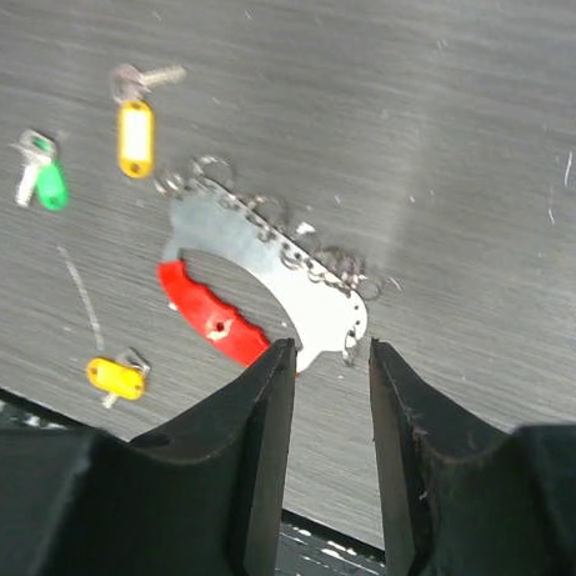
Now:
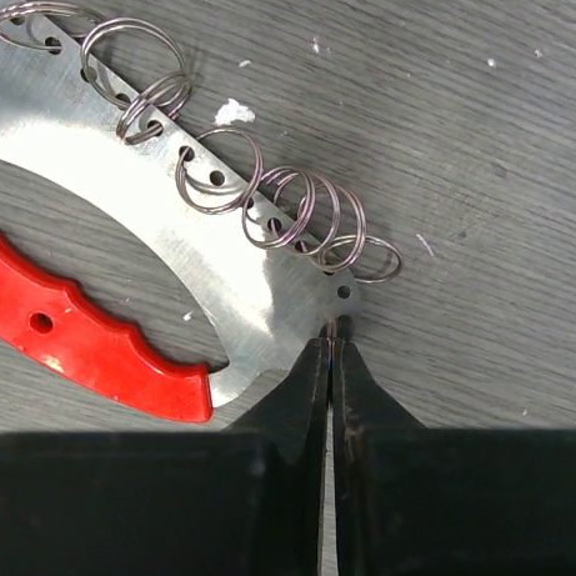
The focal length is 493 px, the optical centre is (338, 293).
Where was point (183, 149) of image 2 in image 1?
[283, 244]
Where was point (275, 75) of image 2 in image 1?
[321, 212]
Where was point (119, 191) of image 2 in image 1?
[257, 264]
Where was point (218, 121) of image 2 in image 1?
[298, 232]
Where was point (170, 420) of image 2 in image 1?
hidden
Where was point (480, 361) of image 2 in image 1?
[431, 345]
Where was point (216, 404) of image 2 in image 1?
[298, 371]
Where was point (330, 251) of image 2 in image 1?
[346, 286]
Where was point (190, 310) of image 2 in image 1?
[285, 320]
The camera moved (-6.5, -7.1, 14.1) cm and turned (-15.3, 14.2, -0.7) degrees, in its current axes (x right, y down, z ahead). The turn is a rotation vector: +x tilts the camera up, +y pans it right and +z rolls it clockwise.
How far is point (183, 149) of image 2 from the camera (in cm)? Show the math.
In image 1: (283, 244)
Lens distortion: small
Corrected for the turn = (283, 244) rotated by (15.3, -14.2, 0.7) degrees = (145, 94)
Disparity in y = 94 − 149 = -55 px
Pixels from centre = 94 − 293 = -199 px
Depth = (focal length × move down − pixels from centre × move ahead) ÷ disparity = (493 × (-7.1) − (-199) × 14.1) ÷ (-55) = (-3500.3 − (-2805.9)) ÷ (-55) = -694.4 ÷ (-55) = 12.6 cm
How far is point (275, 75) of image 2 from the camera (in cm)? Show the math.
In image 1: (321, 212)
Lens distortion: small
Corrected for the turn = (321, 212) rotated by (15.3, -14.2, 0.7) degrees = (189, 58)
Disparity in x = 189 − 275 = -86 px
Pixels from centre = 189 − 338 = -149 px
Depth = (focal length × move right − pixels from centre × move ahead) ÷ disparity = (493 × (-6.5) − (-149) × 14.1) ÷ (-86) = (-3204.5 − (-2100.9)) ÷ (-86) = -1103.6 ÷ (-86) = 12.8 cm
